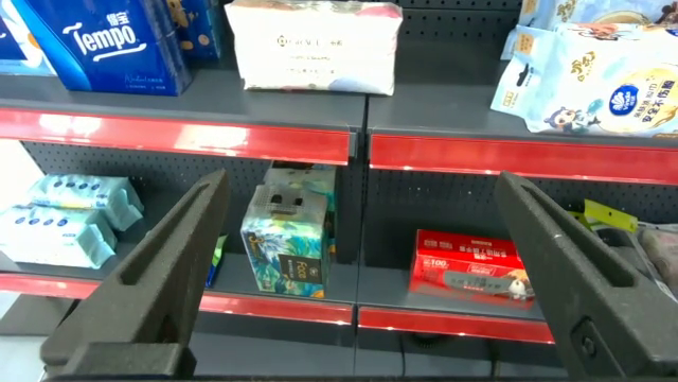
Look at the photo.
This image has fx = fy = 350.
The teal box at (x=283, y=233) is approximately 13.5 centimetres in width.
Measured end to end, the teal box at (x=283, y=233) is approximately 20.3 centimetres.
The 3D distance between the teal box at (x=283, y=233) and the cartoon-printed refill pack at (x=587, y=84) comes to 43.3 centimetres.
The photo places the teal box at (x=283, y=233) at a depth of 55.7 centimetres.
